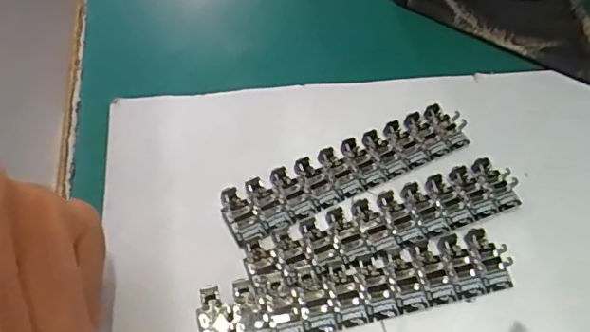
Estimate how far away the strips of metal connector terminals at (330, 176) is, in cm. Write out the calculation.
Endpoints: (226, 222), (459, 114)
Physical size ≈ 10.5 cm
Size in pixels = √((459 - 226)² + (222 - 114)²) = 257 px
Focal length ≈ 530 px
Depth = focal length × physical size / size in pixels = 530 × 10.5 / 257 = 21.7 cm
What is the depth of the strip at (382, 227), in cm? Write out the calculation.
Endpoints: (246, 270), (516, 178)
Physical size ≈ 10.7 cm
Size in pixels = √((516 - 246)² + (270 - 178)²) = 285 px
Depth = focal length × physical size / size in pixels = 530 × 10.7 / 285 = 19.9 cm
